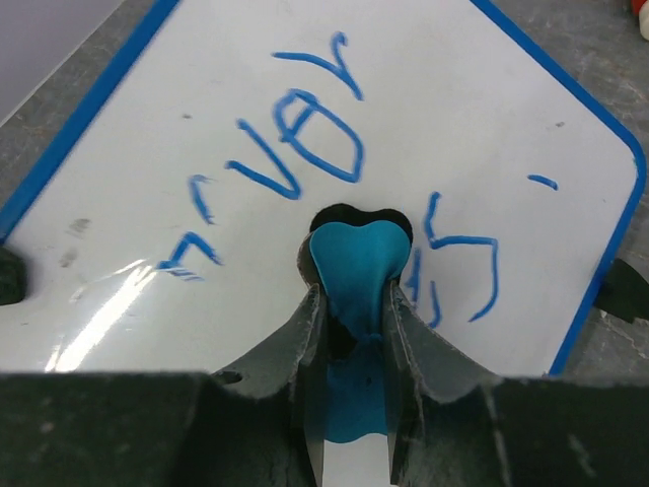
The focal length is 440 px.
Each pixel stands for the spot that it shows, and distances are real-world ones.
**Question:** For the log: distance between point 281,305 and point 621,21? Roughly is fine.
**Answer:** 277 mm

**Question:** Estimate depth: point 621,21. Roughly is fine.
**Answer:** 255 mm

**Question:** Does point 168,437 appear deeper in the image than point 453,112?
**Answer:** No

**Question:** How much distance separates the camera from point 481,356? Roughly is fine.
**Answer:** 156 mm

**Question:** Which of point 281,305 and point 587,191 is the camera farther from?
**Answer:** Point 587,191

**Question:** How much is the distance from point 453,112 to point 539,306? Roughly is fine.
**Answer:** 82 mm

**Question:** Depth to point 539,306, please. Roughly is fine.
**Answer:** 164 mm

